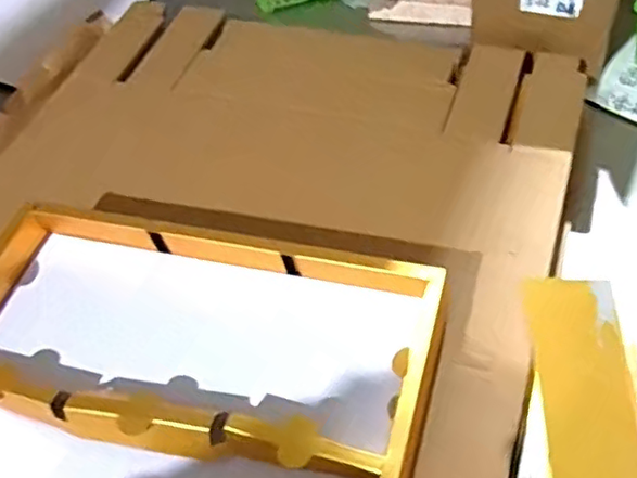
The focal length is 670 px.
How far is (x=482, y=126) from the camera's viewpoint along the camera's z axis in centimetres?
82.2

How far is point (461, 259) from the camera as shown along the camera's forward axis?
0.703 metres

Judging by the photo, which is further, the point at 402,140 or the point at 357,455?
the point at 402,140

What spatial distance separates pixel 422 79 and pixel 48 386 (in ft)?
1.882

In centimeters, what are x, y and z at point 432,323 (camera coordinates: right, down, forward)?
(10.2, 7.5, 58.2)

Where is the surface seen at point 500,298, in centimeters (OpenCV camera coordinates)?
(19.0, 6.2, 67.4)

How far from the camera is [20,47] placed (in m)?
1.126

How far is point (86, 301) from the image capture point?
2.338 feet

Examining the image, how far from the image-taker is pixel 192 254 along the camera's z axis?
2.361ft

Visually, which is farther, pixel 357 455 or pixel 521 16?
pixel 521 16

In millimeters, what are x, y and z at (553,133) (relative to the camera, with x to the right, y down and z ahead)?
(290, -129, 792)

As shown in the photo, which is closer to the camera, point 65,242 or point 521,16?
point 65,242

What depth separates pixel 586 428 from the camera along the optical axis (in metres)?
0.517

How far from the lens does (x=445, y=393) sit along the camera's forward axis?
25.17 inches

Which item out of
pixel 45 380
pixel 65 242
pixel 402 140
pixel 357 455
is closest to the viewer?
pixel 357 455

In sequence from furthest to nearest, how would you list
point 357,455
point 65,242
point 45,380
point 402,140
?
point 402,140, point 65,242, point 45,380, point 357,455

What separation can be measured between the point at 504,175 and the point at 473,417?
0.298m

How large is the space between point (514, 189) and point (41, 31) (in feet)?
2.724

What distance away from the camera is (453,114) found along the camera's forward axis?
841 millimetres

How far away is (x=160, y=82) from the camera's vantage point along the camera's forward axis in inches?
37.87

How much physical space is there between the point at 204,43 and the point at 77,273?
0.424 meters

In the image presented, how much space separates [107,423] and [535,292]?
384mm

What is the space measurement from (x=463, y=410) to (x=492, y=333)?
8.3 centimetres
